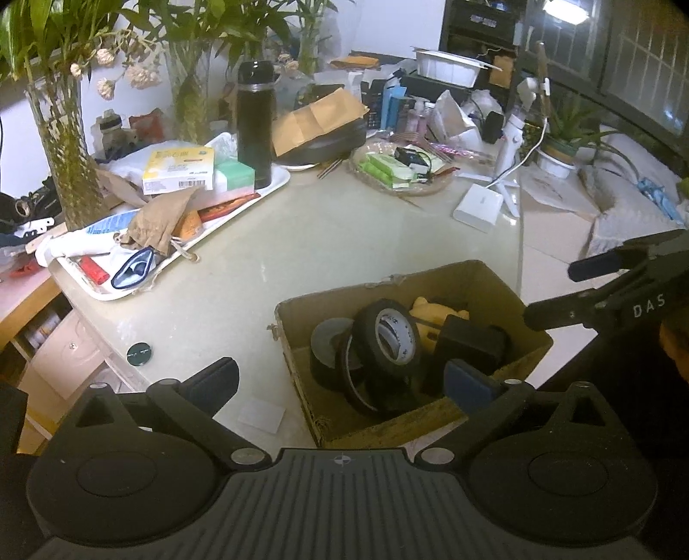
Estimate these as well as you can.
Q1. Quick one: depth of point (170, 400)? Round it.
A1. 8 cm

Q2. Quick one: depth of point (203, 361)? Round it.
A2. 31 cm

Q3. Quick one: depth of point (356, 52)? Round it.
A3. 134 cm

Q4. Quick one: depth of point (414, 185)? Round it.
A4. 64 cm

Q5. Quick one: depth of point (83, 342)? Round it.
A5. 59 cm

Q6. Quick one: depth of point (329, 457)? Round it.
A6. 6 cm

